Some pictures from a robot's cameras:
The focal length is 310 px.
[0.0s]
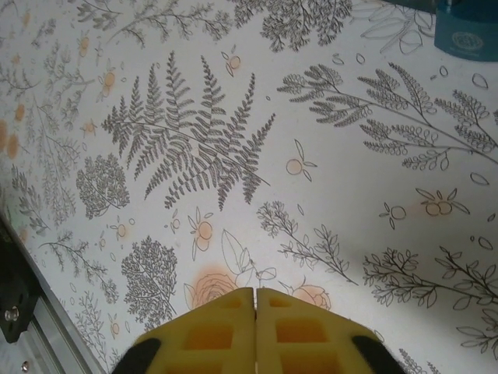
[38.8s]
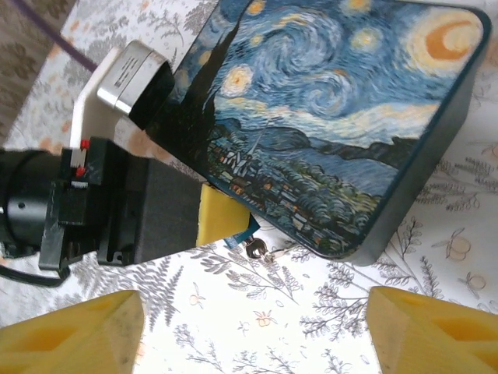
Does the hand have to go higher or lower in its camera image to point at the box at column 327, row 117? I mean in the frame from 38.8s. Up
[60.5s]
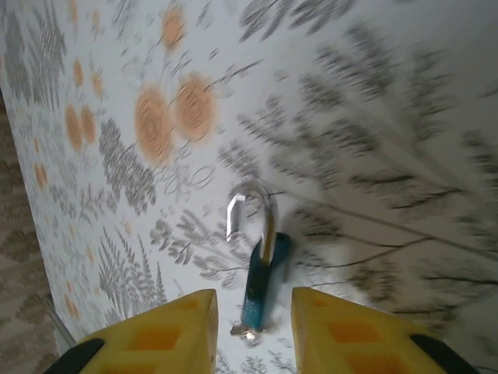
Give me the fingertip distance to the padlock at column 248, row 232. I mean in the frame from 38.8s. 10.3 cm
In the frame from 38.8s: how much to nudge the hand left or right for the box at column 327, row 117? Right 3.7 cm
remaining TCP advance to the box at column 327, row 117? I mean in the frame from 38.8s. 8.1 cm
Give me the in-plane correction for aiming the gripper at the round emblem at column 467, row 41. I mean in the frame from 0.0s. Right 7.5 cm, up 7.3 cm
